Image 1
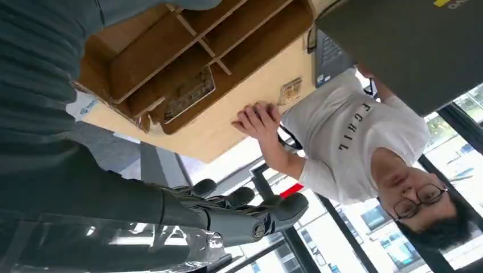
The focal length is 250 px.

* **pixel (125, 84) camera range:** 9.1 inches
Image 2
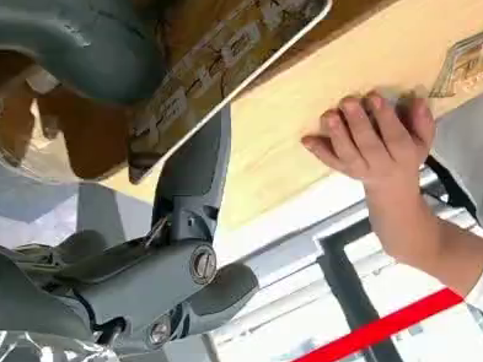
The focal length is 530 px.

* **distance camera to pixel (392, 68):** 18.6 inches
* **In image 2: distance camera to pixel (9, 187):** 67.8 inches
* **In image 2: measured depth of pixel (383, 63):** 18.1 inches
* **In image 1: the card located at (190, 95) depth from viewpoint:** 8.7 inches
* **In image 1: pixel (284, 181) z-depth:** 163.6 inches
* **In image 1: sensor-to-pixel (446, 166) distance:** 115.1 inches
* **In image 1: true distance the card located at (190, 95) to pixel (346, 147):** 31.2 inches
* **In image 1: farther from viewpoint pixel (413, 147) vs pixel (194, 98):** Pixel (413, 147)
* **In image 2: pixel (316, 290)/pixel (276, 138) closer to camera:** Pixel (276, 138)
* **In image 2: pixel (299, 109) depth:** 18.6 inches
